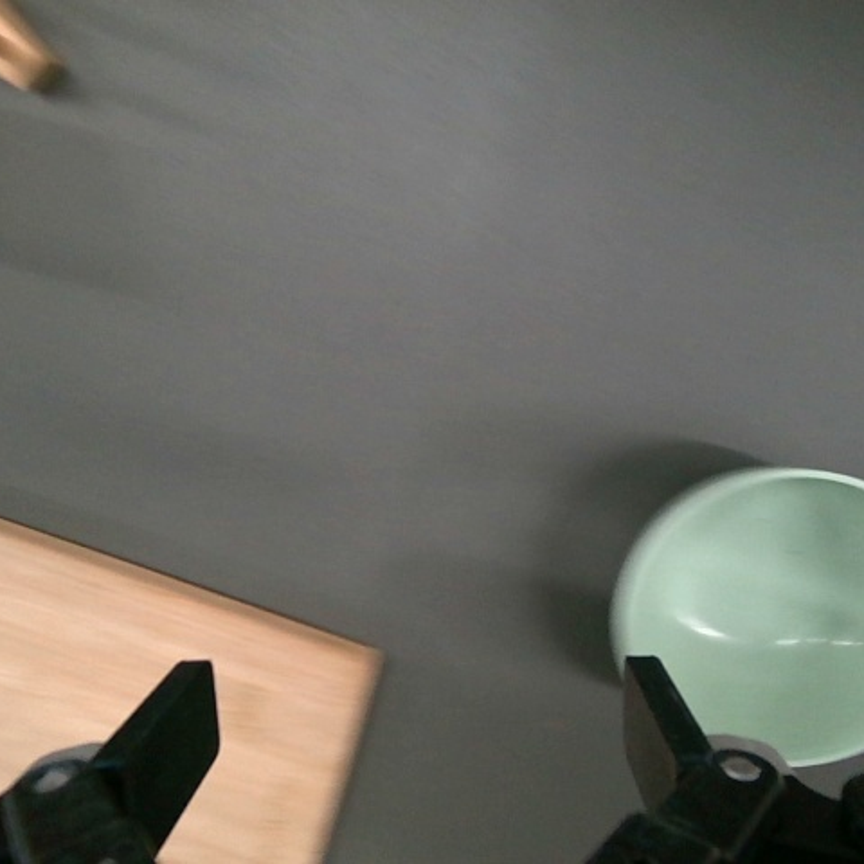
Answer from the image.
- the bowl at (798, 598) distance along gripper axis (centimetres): 16.0
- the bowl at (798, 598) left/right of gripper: right
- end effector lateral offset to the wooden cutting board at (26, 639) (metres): left by 0.232
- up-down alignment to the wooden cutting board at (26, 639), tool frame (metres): down by 0.067
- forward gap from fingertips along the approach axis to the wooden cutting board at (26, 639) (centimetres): 21.1
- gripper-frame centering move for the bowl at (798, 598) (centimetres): right by 16.6 and down by 2.7
